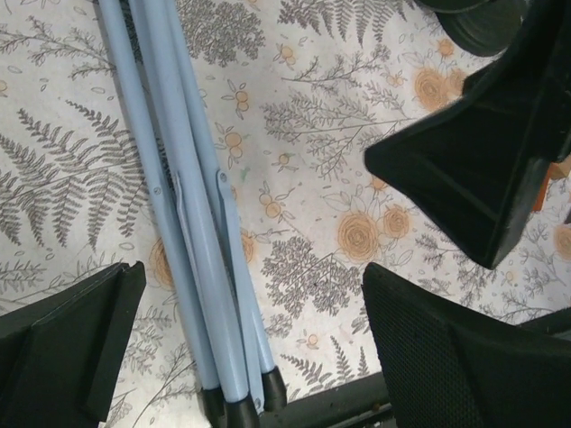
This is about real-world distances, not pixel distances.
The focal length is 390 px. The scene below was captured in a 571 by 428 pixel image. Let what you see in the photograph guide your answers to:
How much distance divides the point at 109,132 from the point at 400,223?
0.800 feet

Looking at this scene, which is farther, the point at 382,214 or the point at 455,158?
the point at 382,214

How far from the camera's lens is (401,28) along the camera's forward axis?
38.4 centimetres

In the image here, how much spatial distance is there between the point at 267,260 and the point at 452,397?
0.684ft

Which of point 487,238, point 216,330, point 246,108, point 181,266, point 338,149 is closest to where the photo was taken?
point 487,238

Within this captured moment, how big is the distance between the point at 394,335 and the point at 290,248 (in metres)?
0.18

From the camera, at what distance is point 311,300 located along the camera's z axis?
0.30 metres

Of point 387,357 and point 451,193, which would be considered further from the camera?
point 451,193

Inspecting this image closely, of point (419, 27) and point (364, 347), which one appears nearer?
point (364, 347)

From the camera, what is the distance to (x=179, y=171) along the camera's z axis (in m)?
0.23

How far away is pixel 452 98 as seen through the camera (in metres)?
0.40

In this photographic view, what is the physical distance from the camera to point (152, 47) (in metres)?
0.23

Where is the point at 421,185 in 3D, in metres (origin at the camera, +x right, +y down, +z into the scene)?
(0.059, -0.013, 0.174)

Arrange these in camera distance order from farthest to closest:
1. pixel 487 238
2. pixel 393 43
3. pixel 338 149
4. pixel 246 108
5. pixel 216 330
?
pixel 393 43
pixel 338 149
pixel 246 108
pixel 216 330
pixel 487 238

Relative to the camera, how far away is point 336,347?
0.982 ft

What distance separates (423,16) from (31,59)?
0.36 metres

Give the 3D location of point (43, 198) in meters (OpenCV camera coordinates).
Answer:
(-0.152, -0.010, 0.231)

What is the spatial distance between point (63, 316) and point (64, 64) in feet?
0.74

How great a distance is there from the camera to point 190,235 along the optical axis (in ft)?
0.73

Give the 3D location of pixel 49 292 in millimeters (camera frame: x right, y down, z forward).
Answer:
(-144, 48, 224)

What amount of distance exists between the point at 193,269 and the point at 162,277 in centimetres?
4.1

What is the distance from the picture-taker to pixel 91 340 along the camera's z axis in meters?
0.10

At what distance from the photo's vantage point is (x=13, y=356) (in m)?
0.07
